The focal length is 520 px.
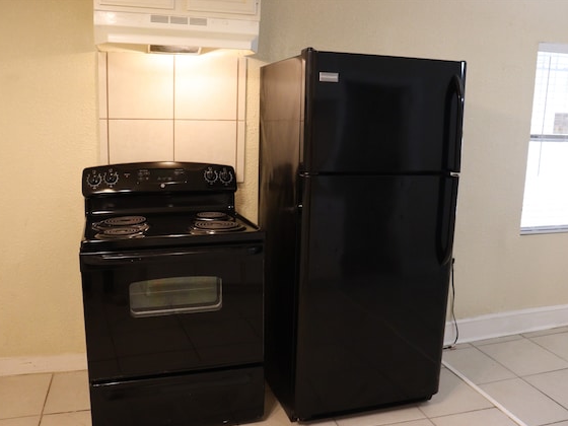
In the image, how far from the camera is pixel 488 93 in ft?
9.47

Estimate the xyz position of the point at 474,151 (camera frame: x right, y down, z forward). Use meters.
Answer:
(1.06, -0.34, 2.92)

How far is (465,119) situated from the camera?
2857 mm

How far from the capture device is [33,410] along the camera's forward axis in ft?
7.22

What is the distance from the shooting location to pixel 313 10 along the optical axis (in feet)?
8.20

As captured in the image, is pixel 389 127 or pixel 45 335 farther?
pixel 45 335

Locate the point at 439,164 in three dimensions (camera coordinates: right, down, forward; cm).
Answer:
(64, -20, 214)

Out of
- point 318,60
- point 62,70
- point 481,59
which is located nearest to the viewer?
point 318,60

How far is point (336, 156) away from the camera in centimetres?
200

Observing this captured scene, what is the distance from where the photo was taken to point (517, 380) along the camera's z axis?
2630mm

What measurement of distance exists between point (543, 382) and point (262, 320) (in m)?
1.55

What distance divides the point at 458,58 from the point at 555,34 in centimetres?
64

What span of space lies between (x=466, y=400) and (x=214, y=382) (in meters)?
1.19

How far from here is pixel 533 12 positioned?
9.46ft

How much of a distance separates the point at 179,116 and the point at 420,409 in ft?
5.65

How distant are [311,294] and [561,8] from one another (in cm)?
224

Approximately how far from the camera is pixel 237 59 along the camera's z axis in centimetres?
243

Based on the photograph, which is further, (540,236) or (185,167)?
(540,236)

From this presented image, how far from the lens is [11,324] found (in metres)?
2.42

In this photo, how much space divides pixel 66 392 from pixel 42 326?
34 centimetres

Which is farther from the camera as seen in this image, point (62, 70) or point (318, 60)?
point (62, 70)

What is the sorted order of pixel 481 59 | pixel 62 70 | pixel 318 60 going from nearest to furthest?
pixel 318 60 < pixel 62 70 < pixel 481 59

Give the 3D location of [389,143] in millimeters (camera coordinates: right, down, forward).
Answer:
(419, -275, 2064)
